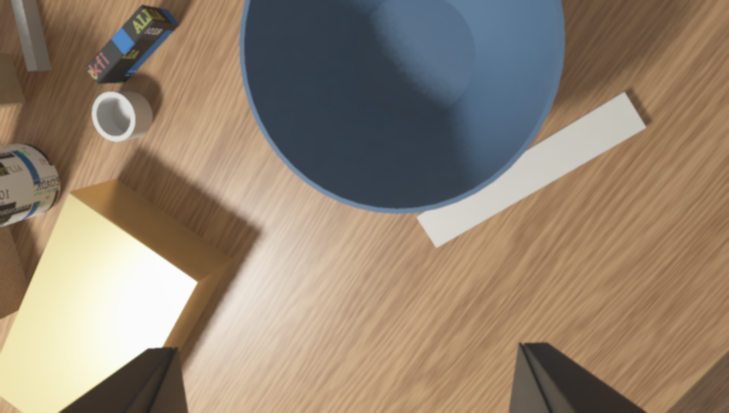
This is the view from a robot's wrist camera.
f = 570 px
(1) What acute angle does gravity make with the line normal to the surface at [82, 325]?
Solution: 0°
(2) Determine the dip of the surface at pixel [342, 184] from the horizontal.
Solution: 75°
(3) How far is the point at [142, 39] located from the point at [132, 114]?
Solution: 4.9 cm
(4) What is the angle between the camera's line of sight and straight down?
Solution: 19°
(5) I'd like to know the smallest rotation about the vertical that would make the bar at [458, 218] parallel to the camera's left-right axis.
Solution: 34°
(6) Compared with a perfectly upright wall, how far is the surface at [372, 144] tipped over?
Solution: 39°
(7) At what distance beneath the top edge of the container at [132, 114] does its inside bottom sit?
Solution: 1.6 cm
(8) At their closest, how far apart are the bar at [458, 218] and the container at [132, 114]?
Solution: 19.2 cm
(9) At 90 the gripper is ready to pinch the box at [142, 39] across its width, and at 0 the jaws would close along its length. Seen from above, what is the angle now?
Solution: 40°
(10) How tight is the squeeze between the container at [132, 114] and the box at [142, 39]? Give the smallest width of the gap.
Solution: 0.5 cm
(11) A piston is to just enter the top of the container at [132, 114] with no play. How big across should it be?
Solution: 2.6 cm
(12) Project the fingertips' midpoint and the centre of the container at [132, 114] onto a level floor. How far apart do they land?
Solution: 22.3 cm
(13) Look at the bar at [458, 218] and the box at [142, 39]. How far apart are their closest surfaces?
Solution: 19.6 cm
